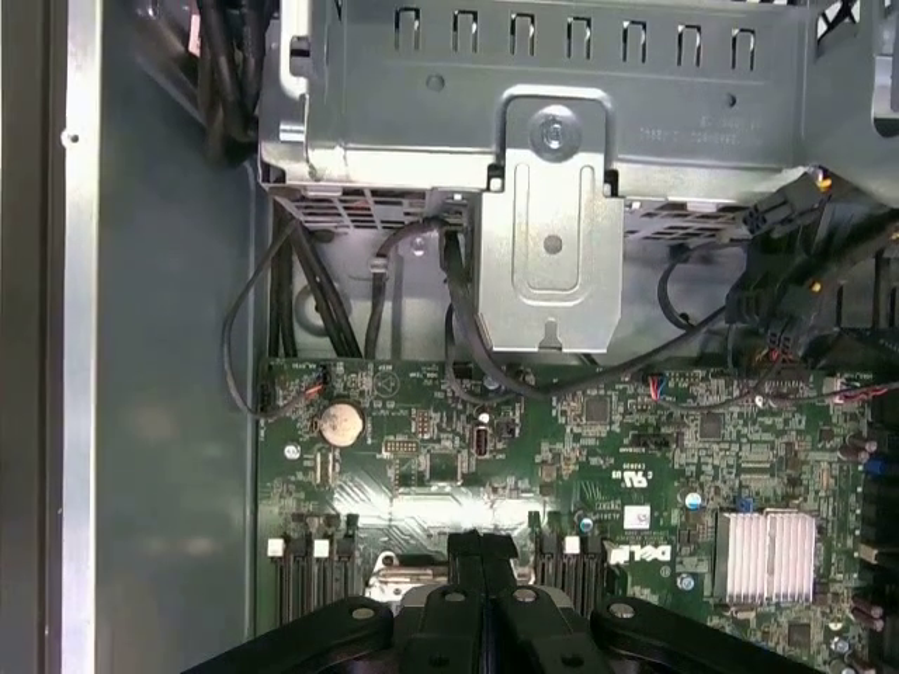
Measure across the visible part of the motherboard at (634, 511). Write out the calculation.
Physical span: about 30.3 cm
Opposite edges: (257, 487), (859, 526)
Span in the image = sqrt((859 - 257)^2 + (526 - 487)^2) = 603 px
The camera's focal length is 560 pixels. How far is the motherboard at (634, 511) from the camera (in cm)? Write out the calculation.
Depth = focal length * physical span / span in the image = 560 * 30.3 / 603 = 28.1 cm
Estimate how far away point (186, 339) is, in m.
0.185
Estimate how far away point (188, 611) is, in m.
0.192
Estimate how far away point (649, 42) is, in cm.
18.4
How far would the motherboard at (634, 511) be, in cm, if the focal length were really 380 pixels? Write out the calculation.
Depth = focal length * physical span / span in the image = 380 * 30.3 / 603 = 19.1 cm
